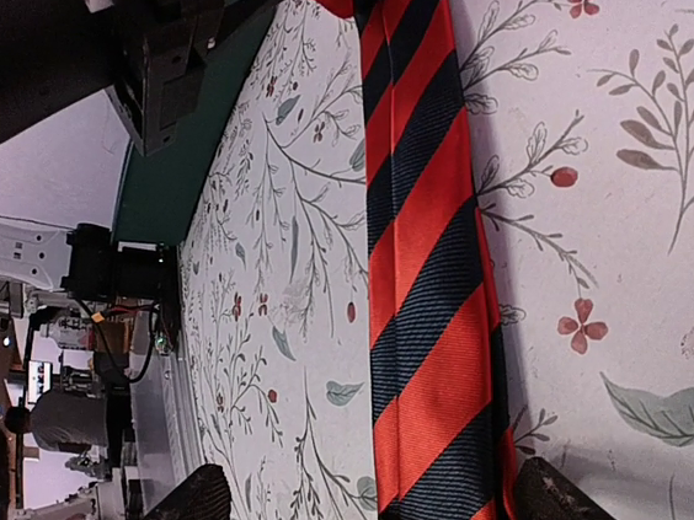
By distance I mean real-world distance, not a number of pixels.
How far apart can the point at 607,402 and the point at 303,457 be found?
0.146m

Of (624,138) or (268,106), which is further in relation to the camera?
(268,106)

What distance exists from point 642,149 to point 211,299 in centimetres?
32.0

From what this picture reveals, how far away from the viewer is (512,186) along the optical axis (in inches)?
4.39

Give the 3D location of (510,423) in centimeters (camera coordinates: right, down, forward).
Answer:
(4.3, 4.4, 10.0)

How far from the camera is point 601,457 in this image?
77 mm

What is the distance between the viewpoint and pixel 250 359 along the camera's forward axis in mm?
251

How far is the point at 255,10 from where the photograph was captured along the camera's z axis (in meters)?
0.152

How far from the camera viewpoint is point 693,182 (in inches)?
2.69

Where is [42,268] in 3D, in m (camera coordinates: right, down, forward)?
(-0.327, 0.007, 0.370)

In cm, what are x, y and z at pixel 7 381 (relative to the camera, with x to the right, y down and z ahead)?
(-296.3, 102.8, 272.9)

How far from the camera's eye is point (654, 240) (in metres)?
0.076

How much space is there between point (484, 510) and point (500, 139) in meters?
0.105

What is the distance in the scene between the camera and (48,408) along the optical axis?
1.622 metres

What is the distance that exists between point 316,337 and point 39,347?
408.9 centimetres

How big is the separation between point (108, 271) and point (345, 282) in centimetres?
38.2

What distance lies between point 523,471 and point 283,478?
150mm

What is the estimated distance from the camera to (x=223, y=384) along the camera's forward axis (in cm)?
29.0

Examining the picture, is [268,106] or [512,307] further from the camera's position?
[268,106]

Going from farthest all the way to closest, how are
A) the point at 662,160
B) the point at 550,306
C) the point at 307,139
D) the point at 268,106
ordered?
the point at 268,106 → the point at 307,139 → the point at 550,306 → the point at 662,160

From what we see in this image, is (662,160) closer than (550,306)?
Yes

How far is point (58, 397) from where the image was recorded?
1757 millimetres

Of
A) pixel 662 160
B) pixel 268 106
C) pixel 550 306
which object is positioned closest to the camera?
pixel 662 160
